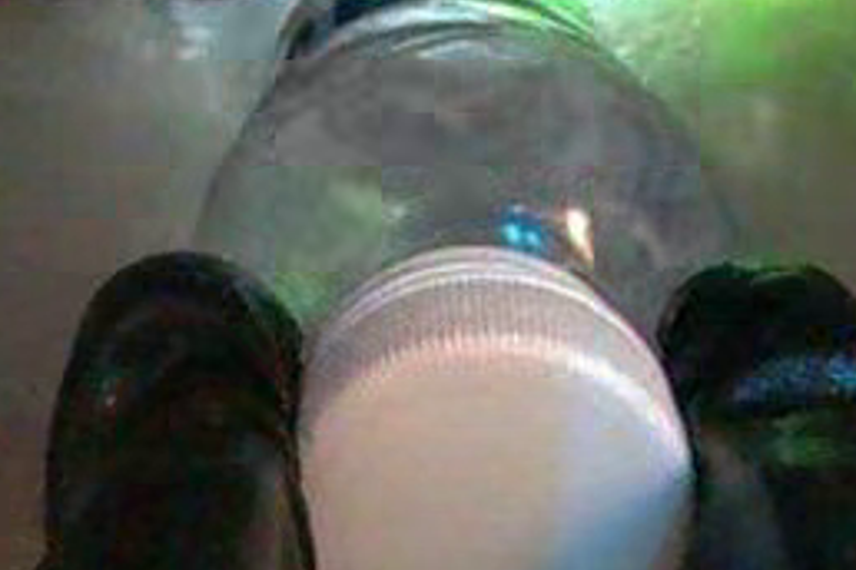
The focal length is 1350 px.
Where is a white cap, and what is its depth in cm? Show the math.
Position in the image: (496, 455)
Endpoints: (303, 465), (691, 465)
Size in pixels = 691 - 303 = 388 px
Real size ≈ 2.4 cm
Depth = focal length · real size / size in pixels = 1350 · 2.4 / 388 = 8.4 cm
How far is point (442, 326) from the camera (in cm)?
8.3
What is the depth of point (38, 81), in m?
0.271
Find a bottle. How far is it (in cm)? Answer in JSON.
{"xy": [466, 200], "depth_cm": 12.4}
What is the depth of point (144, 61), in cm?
27.6
